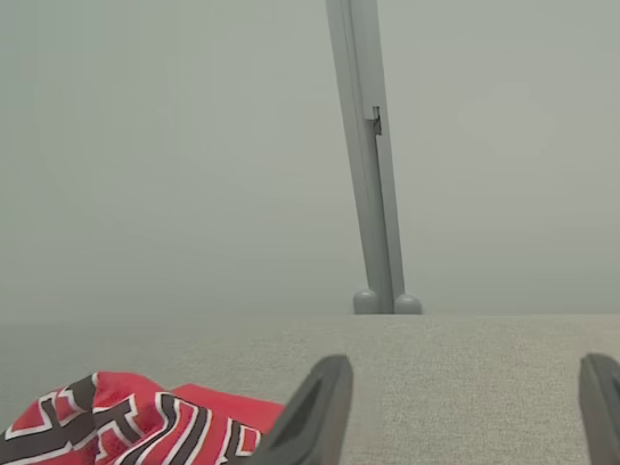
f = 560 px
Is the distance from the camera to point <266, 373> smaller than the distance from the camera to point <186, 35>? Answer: yes
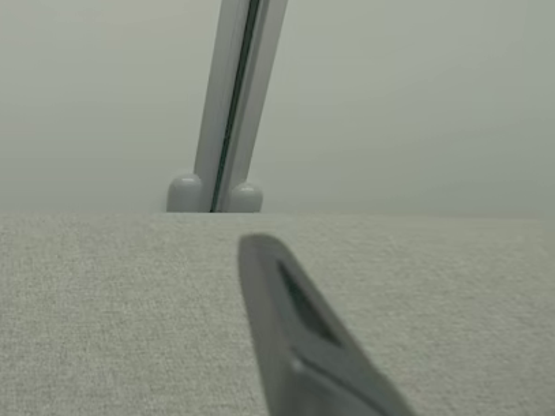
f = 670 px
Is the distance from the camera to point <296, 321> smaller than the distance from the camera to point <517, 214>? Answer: yes
